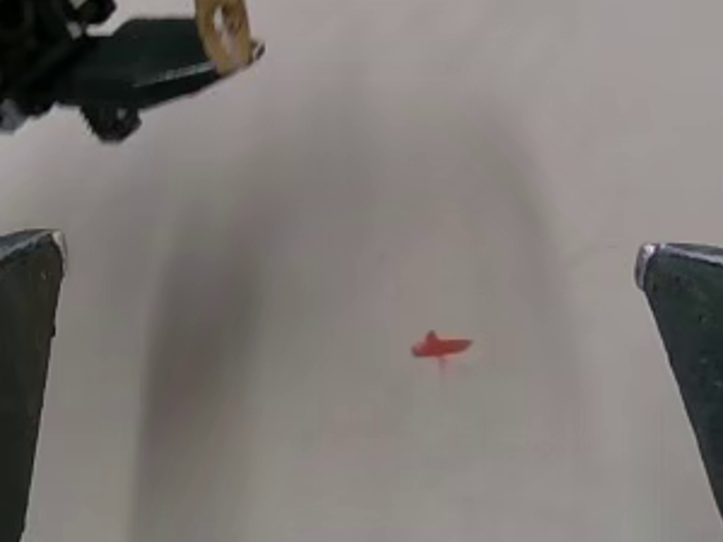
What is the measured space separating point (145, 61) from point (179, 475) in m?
0.111

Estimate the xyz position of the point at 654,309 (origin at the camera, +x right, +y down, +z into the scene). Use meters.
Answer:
(0.031, 0.004, 0.105)

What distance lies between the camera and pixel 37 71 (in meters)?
0.234

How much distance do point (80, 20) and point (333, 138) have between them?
0.093 m

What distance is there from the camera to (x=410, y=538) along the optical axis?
0.692 ft

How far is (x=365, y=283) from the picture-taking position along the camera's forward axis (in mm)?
261

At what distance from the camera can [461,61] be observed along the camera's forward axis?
289 millimetres

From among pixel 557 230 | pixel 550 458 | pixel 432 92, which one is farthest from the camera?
pixel 432 92

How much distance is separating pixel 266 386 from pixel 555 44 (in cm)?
12.5

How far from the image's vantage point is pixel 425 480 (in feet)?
0.712

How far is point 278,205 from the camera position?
30.1 cm

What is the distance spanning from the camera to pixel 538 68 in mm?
269

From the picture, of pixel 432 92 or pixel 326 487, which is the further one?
pixel 432 92

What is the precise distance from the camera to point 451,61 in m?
0.291

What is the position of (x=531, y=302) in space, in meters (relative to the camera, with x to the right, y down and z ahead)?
(0.039, 0.007, 0.228)

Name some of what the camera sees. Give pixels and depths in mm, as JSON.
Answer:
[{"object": "padlock", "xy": [225, 25], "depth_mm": 206}]

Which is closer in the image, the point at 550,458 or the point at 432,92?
the point at 550,458

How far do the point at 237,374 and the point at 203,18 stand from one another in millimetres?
104
